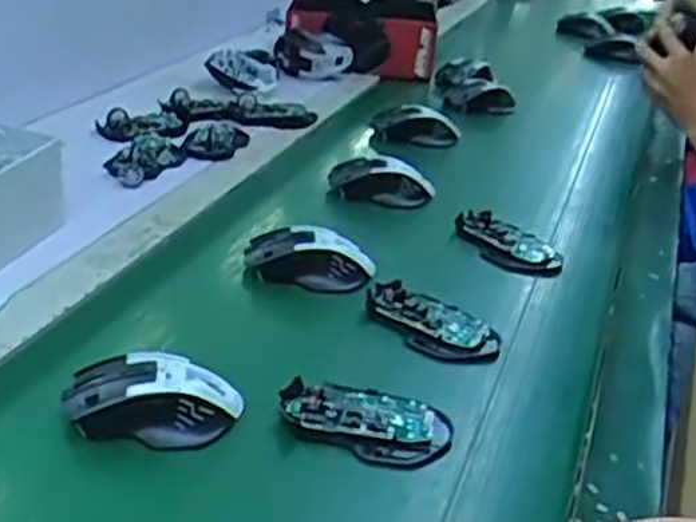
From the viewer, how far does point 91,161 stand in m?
0.978

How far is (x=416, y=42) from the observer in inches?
52.81

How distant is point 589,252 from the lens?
2.879 ft

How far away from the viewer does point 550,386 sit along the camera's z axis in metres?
0.676

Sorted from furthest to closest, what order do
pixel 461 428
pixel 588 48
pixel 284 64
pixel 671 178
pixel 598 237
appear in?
pixel 588 48, pixel 284 64, pixel 671 178, pixel 598 237, pixel 461 428

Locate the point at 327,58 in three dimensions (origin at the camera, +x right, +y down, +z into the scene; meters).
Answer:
(-0.032, -0.309, 1.363)

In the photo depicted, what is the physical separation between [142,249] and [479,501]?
0.416m

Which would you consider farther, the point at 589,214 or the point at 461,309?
the point at 589,214

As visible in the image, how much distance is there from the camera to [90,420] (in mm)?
563

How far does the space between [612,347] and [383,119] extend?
1.606ft

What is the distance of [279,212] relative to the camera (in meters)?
0.921

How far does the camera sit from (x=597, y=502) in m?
0.569

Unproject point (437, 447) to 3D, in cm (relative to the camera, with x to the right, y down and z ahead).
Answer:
(5.8, 12.3, 59.1)

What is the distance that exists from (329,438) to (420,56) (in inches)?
35.59

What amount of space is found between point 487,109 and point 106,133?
20.25 inches

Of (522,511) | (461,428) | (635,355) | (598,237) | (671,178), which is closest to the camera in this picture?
(522,511)

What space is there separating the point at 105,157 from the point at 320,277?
367 mm

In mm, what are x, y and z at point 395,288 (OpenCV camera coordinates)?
(40, 23, 751)

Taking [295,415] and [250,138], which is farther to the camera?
[250,138]

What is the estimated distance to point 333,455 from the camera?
59.3cm

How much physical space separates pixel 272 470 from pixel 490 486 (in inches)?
5.99

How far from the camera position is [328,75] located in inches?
52.91

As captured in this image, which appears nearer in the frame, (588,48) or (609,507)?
(609,507)
